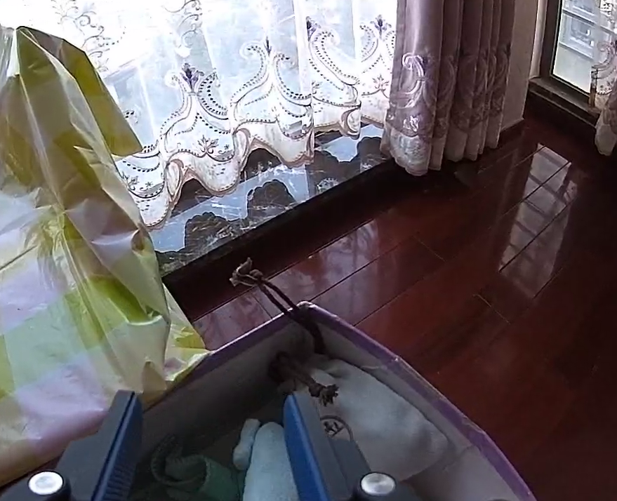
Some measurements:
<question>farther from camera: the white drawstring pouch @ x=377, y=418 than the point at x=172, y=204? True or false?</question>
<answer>false</answer>
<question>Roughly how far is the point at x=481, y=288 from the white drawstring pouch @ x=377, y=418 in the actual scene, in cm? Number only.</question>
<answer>93.9</answer>
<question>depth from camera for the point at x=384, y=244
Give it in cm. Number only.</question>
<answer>122.2</answer>
